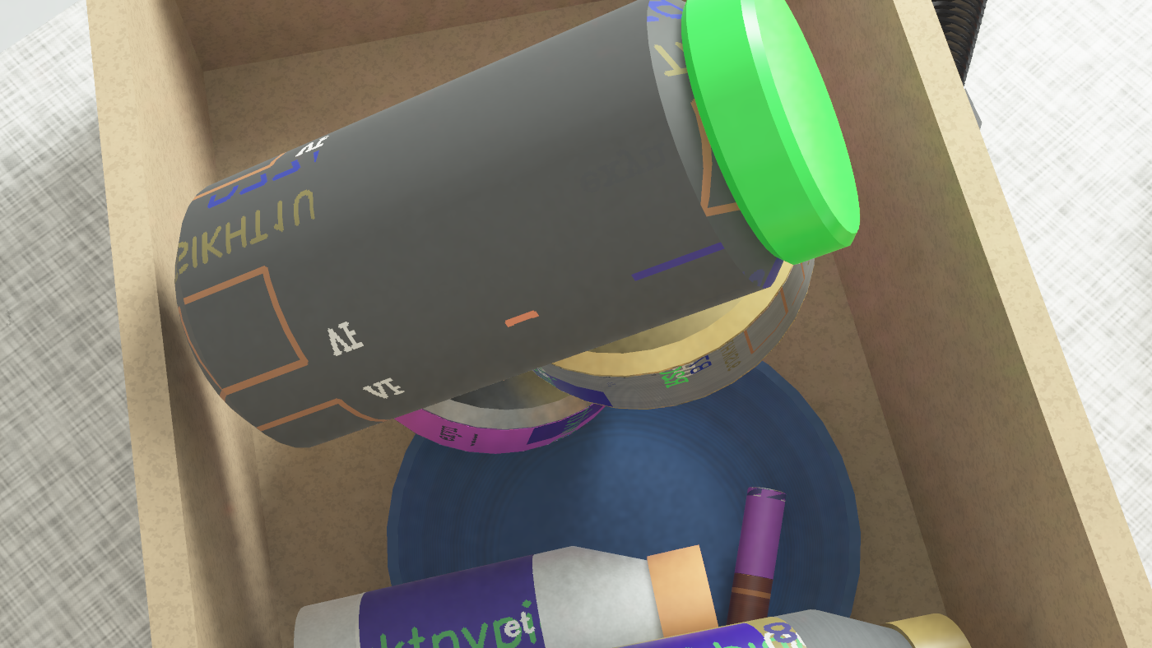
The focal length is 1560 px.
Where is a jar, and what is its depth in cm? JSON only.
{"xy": [516, 217], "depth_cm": 29.6}
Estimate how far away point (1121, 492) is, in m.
0.450
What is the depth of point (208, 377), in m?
0.329
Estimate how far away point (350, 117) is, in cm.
50.0
